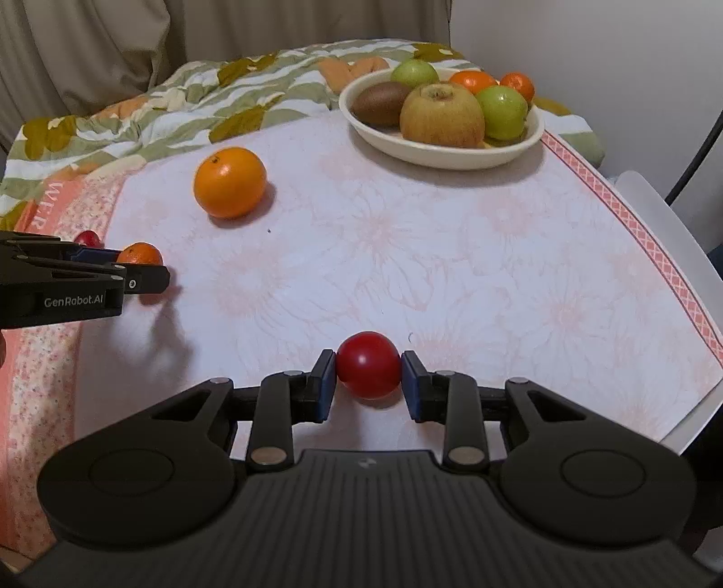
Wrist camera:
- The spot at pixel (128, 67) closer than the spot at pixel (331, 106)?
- no
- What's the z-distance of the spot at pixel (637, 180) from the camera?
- 21.5cm
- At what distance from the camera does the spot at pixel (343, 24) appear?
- 113.3cm
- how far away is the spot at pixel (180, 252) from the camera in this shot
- 23.4cm
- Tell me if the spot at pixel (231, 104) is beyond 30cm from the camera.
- yes
